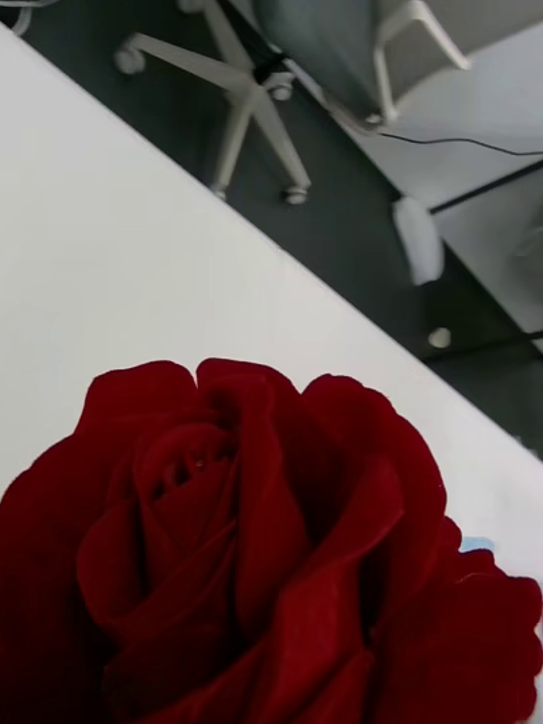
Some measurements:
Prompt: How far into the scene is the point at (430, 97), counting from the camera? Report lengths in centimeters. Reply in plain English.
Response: The z-distance from the camera to the point at (430, 97) is 193.9 cm.

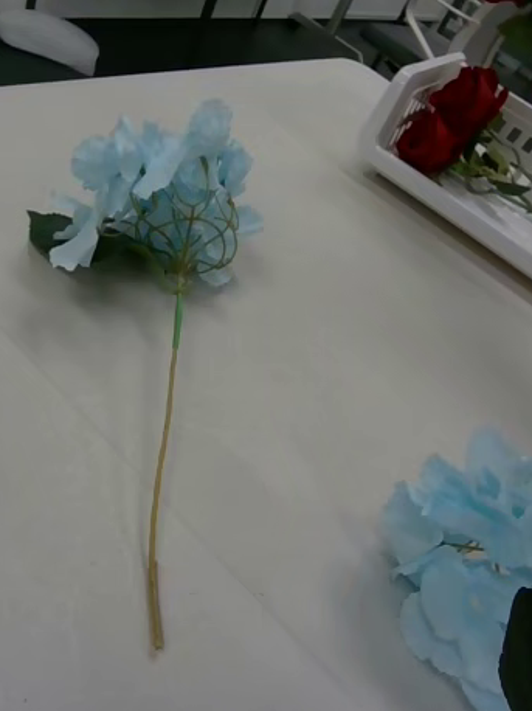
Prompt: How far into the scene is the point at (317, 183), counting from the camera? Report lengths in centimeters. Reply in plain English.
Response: The z-distance from the camera to the point at (317, 183) is 64.5 cm.

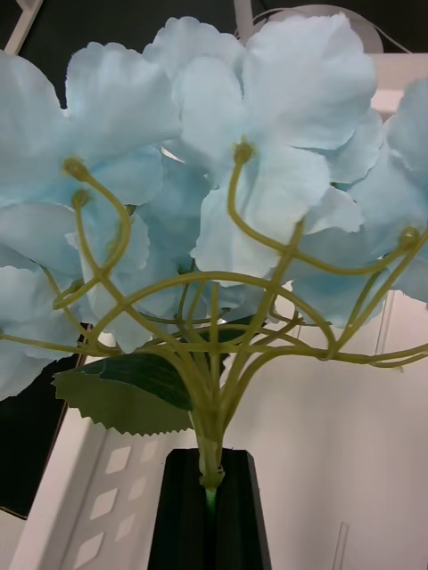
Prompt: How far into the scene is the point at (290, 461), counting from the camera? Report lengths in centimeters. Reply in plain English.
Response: The z-distance from the camera to the point at (290, 461) is 24.2 cm.

